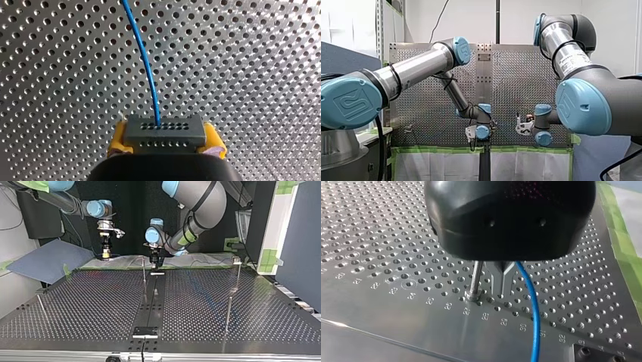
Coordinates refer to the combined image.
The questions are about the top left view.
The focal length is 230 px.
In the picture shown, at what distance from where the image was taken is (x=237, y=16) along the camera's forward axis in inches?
11.96

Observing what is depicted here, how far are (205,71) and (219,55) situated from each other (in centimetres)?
3.0

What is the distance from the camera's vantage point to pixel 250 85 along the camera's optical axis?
1.167ft

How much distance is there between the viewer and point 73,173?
40.9 cm

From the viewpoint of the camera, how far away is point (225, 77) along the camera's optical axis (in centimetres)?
34.4

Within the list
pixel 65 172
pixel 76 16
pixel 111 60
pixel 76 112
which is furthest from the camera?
pixel 65 172

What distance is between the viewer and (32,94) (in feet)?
1.082

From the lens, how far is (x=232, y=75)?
34.9 cm

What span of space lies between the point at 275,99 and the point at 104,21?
0.292 meters

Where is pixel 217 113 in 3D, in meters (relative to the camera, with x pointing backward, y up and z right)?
(-0.376, -0.028, 0.093)

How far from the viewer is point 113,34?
299 mm

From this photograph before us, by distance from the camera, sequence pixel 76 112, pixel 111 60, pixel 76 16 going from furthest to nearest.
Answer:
pixel 76 112 → pixel 111 60 → pixel 76 16

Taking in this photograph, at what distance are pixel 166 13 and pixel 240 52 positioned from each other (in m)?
0.122

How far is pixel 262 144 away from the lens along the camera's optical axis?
0.417 meters

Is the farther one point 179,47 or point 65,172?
point 65,172

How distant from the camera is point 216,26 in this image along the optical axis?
1.008 feet

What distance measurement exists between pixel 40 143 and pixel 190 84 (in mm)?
260

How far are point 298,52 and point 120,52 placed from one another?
0.852ft

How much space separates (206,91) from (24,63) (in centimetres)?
26.0

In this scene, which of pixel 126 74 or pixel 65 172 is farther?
pixel 65 172

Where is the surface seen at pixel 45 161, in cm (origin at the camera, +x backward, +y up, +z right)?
(-39.1, -11.1, -19.8)

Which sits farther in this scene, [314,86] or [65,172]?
[65,172]

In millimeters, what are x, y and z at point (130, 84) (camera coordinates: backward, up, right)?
(-336, 19, -46)
